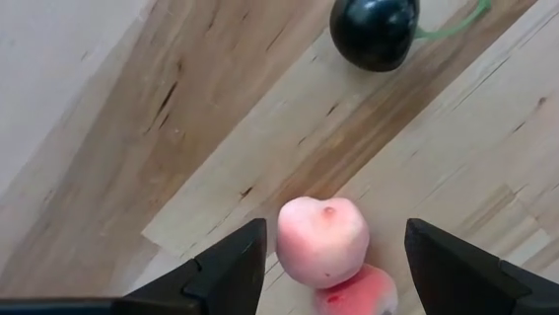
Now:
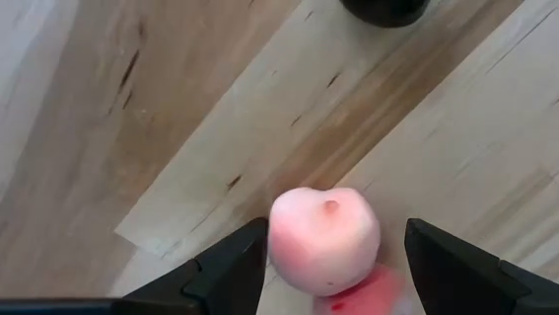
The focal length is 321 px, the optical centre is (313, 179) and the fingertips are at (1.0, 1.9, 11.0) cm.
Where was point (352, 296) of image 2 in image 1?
[345, 290]
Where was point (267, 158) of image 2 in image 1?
[277, 171]
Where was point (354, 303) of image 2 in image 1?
[347, 296]
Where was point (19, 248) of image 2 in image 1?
[57, 246]
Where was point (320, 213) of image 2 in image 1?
[320, 218]
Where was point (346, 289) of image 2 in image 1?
[340, 283]
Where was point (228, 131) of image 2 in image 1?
[245, 148]
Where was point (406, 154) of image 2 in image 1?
[392, 171]
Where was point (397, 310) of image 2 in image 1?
[383, 304]
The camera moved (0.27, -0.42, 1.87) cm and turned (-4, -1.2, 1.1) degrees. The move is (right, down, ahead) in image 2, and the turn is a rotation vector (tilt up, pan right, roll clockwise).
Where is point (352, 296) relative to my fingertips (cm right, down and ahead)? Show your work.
In image 1: (345, 290)
Lens distortion: small
With the camera's turn undone = (345, 290) rotated by (4, 1.2, -1.1) degrees = (353, 265)
Disparity in y = 265 − 296 = -31 px
Pixels from centre = 265 − 179 = 86 px
Depth = (focal length × move down − pixels from centre × move ahead) / disparity = (321 × (-0.42) − 86 × 1.87) / (-31) = (-134.82 − 160.82) / (-31) = -295.64 / (-31) = 9.5 cm
Right of the camera = (x − centre x) × depth / focal length = (352 − 313) × 9.5 / 321 = 1.2 cm
Down from the camera = (y − centre y) × depth / focal length = (296 − 179) × 9.5 / 321 = 3.5 cm
From the fingertips = (right, down, depth) − fingertips = (1.2, 3.5, 9.5) − (1.0, 1.9, 11.0) = (0.2, 1.6, -1.5) cm
Between the fingers? maybe
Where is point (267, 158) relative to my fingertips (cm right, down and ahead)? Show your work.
In image 1: (277, 171)
Lens distortion: small
With the camera's turn undone = (277, 171) rotated by (4, 1.2, -1.1) degrees = (283, 149)
Disparity in x = 283 − 267 = 16 px
Pixels from centre = 283 − 313 = -30 px
Depth = (focal length × move right − pixels from centre × move ahead) / disparity = (321 × 0.27 − (-30) × 1.87) / 16 = (86.67 − (-56.1)) / 16 = 142.77 / 16 = 8.9 cm
Right of the camera = (x − centre x) × depth / focal length = (267 − 313) × 8.9 / 321 = -1.3 cm
Down from the camera = (y − centre y) × depth / focal length = (158 − 179) × 8.9 / 321 = -0.6 cm
From the fingertips = (right, down, depth) − fingertips = (-1.3, -0.6, 8.9) − (1.0, 1.9, 11.0) = (-2.3, -2.5, -2.1) cm
Between the fingers? no
